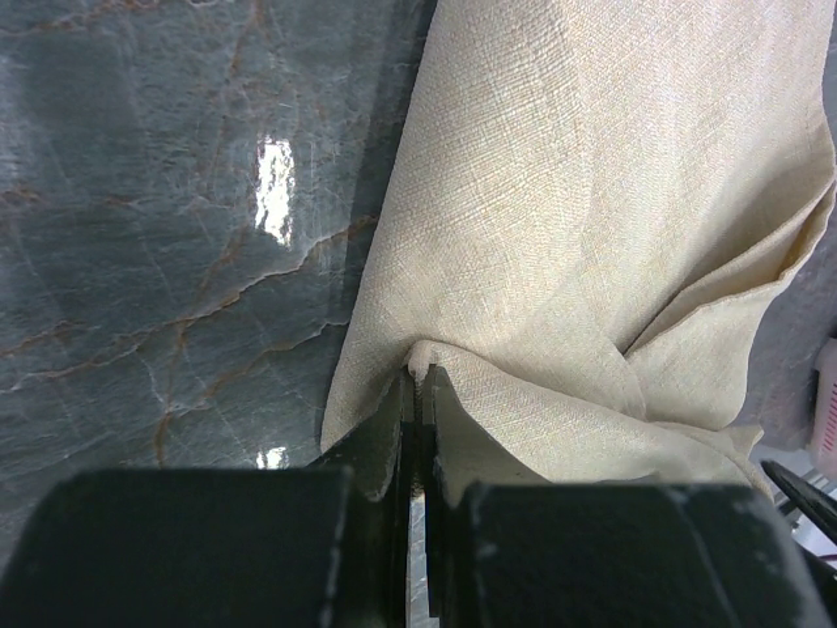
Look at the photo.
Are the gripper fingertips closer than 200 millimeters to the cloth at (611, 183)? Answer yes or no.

Yes

